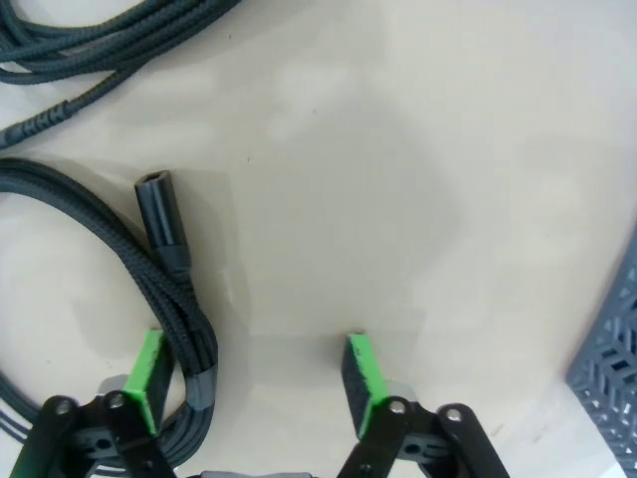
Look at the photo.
Is the surface at (561,142) or is the surface at (510,325) the farther one from the camera?
The surface at (510,325)
What's the distance from my viewpoint to the surface at (30,278), in metres?
0.119 metres
How far back from the lens is the bench at (418,150), in metres?
0.121 metres
From this vantage point, how far off is the surface at (320,100), in metres?
0.110 metres
Which of the surface at (9,229) or the surface at (350,430) is the shorter distance from the camera?
The surface at (9,229)
I want to know how far the surface at (492,268) is from the camera. Use metres.
0.144 metres
